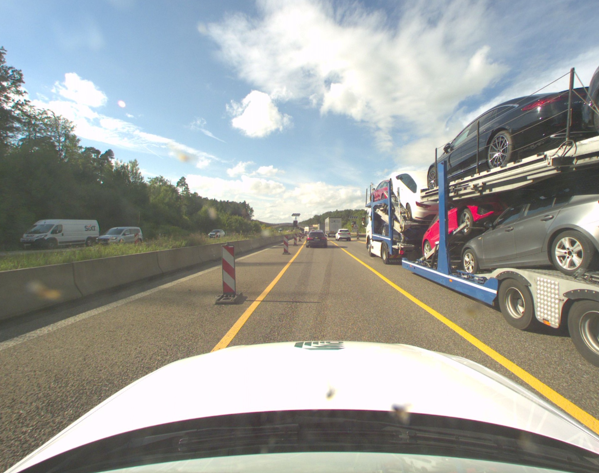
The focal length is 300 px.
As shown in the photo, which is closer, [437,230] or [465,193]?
[465,193]

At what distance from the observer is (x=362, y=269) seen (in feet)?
37.8

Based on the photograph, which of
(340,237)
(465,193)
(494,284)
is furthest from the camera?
(340,237)

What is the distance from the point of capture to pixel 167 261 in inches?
445

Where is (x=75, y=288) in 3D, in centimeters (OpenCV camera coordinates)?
(-503, 115, 710)

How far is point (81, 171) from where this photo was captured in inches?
2622

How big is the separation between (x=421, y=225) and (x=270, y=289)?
6374 mm

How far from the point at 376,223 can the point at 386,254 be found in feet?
8.06

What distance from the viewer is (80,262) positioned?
7.37m

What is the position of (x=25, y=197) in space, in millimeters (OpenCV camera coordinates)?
(-25304, -3577, 29079)

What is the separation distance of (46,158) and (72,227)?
10524 mm

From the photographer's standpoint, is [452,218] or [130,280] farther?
[130,280]

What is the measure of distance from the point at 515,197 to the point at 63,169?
41.3 m

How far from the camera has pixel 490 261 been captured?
573 centimetres

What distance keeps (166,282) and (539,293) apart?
28.5ft

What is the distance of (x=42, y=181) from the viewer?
100ft

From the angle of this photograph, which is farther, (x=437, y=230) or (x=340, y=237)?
(x=340, y=237)

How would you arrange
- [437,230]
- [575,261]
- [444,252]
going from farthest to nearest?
[437,230] → [444,252] → [575,261]

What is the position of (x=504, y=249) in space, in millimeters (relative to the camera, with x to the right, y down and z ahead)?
(3744, 235, 5254)

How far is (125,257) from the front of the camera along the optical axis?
9.00 m

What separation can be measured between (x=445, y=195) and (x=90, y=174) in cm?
7987

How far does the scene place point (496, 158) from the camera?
5.30 m

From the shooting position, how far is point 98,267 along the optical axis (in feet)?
26.1
